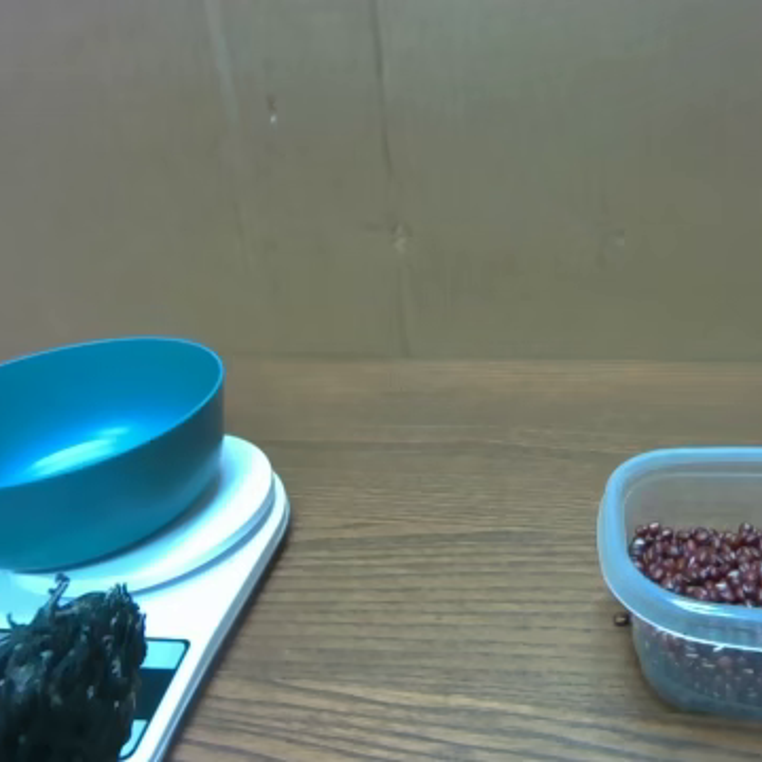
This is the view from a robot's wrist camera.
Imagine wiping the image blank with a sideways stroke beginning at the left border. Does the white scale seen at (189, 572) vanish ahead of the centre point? yes
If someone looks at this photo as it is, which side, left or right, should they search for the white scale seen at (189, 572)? left
